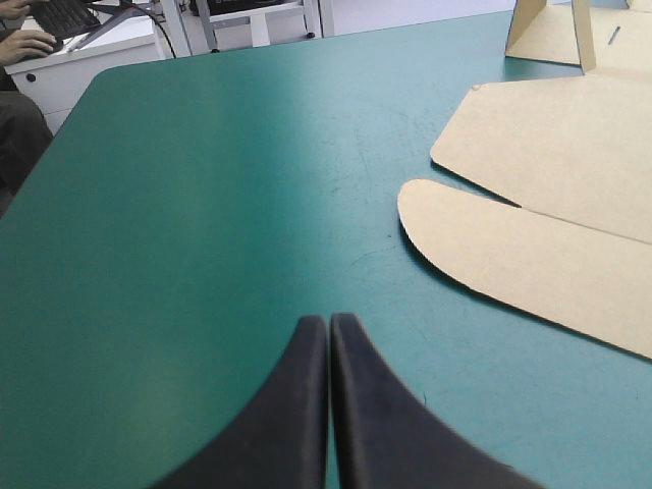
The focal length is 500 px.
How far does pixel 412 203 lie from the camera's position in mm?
418

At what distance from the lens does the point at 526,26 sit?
0.61m

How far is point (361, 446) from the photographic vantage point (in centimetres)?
6.7

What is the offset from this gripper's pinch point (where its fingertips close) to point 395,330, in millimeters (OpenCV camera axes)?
(46, 41, 207)

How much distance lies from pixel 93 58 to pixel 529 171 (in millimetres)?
1286

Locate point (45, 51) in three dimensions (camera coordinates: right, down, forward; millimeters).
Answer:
(-728, -443, 1342)

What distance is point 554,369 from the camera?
0.968 feet

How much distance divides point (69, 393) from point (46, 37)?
4.279 feet

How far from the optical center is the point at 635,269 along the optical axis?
1.123 feet

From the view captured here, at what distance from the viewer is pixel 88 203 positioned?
1.548 ft

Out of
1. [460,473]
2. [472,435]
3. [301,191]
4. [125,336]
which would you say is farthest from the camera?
[301,191]

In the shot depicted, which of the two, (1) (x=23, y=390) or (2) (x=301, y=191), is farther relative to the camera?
(2) (x=301, y=191)

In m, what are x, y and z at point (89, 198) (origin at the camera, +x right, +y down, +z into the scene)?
(-0.219, -0.020, 0.479)

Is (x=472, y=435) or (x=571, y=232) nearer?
(x=472, y=435)

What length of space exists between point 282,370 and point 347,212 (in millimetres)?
332

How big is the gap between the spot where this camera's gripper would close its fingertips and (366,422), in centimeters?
4.7

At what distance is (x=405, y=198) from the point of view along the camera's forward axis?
0.42 meters

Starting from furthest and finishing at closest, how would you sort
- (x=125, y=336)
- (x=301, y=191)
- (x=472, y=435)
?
(x=301, y=191)
(x=125, y=336)
(x=472, y=435)

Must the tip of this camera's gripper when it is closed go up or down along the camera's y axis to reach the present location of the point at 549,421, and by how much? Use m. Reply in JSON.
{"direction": "down", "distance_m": 0.077}

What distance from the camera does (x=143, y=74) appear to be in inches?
26.77

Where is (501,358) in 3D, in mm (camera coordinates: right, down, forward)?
(108, 83, 304)

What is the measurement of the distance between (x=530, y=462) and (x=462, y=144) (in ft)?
0.96

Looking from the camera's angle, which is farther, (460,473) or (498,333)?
(498,333)

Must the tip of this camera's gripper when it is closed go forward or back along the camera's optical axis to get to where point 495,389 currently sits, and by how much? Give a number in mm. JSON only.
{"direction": "forward", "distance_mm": 170}

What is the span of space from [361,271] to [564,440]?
0.16 metres

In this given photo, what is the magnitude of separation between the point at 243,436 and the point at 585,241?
356 millimetres

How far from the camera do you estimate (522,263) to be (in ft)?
1.17
